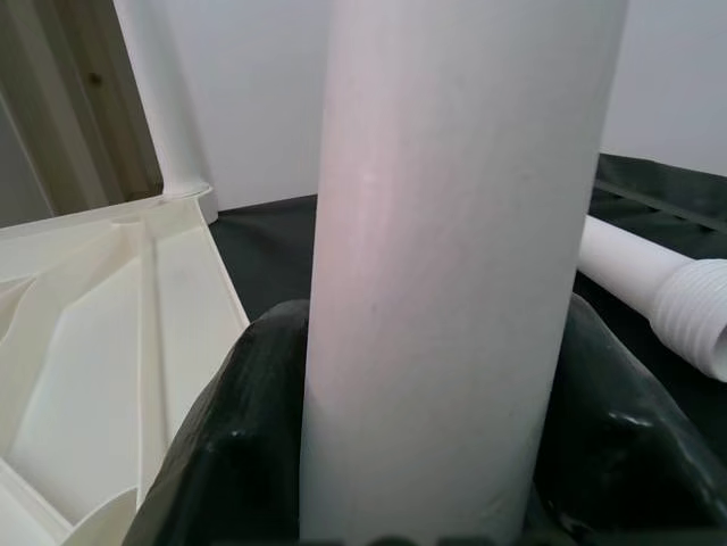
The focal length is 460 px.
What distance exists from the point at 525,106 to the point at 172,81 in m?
0.48

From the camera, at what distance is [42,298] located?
30.1cm

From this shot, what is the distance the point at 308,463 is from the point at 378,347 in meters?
0.02

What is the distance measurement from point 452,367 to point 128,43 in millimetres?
500

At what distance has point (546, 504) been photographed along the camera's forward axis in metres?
0.06

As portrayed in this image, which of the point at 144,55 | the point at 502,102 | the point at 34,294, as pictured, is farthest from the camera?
the point at 144,55

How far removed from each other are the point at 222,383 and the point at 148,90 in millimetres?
466

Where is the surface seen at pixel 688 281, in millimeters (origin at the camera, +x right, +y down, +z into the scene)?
(138, 6, 196)

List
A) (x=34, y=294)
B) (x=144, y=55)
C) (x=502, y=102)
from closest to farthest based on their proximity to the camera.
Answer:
(x=502, y=102)
(x=34, y=294)
(x=144, y=55)

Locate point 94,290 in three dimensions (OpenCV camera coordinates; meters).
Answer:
(-0.202, 0.016, 0.341)

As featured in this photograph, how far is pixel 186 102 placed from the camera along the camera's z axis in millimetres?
463

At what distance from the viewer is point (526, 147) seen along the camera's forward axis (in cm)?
5.2

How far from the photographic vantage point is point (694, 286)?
0.631ft

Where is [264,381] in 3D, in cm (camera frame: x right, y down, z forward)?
(-1.4, 1.5, 6.2)

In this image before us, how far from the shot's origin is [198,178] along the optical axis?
489 millimetres

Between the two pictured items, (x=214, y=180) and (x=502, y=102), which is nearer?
(x=502, y=102)

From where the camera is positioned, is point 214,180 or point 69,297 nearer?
point 69,297

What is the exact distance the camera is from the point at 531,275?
5.5 cm

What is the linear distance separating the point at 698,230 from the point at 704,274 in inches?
8.27

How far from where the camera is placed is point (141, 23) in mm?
434

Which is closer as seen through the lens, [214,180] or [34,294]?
[34,294]

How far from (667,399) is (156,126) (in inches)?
19.29

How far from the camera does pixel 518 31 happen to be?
5.0cm
